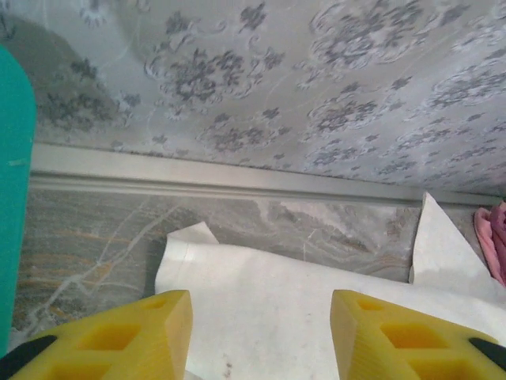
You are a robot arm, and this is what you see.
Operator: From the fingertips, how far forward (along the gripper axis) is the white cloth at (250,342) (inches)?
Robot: The white cloth at (250,342): 3.9 in.
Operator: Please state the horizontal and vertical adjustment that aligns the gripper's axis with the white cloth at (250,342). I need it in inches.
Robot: 0.3 in left and 5.6 in down should do it.
